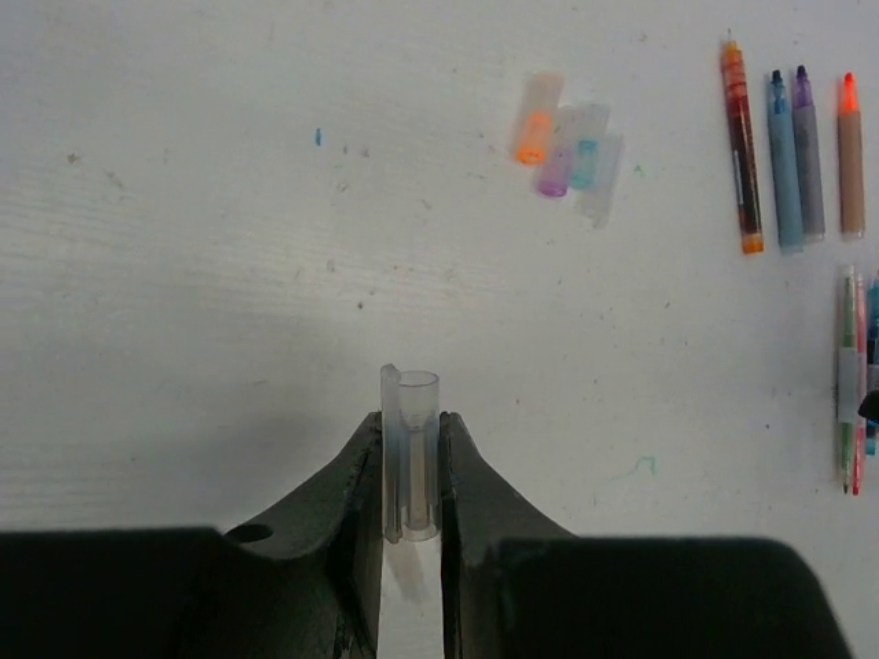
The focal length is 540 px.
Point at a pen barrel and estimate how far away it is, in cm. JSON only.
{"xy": [804, 116], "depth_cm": 31.3}
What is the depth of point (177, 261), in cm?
17.6
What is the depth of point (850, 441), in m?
0.336
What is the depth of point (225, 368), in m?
0.183
